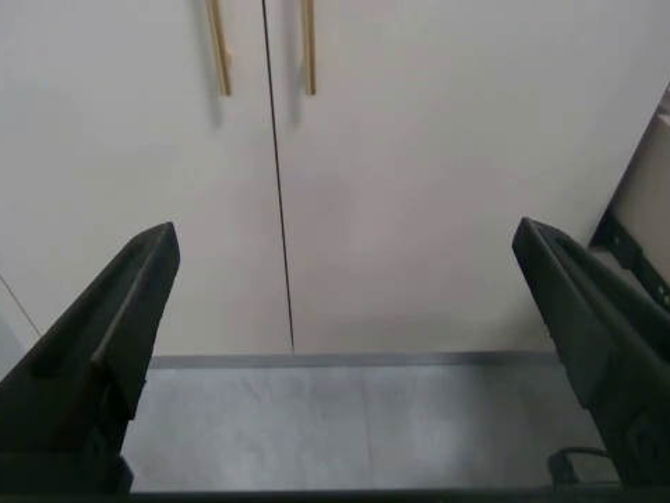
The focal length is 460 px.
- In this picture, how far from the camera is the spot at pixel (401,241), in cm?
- Maybe 55.7 centimetres.
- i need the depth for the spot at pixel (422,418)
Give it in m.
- The camera is 0.743 metres from the spot at pixel (422,418).
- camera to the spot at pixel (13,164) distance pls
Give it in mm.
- It's roughly 463 millimetres from the lens.
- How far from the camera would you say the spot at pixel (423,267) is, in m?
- Roughly 0.588 metres.
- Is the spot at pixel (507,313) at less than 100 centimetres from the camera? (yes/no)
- yes
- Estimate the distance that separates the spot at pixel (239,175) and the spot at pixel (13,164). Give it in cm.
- ~24.0 centimetres
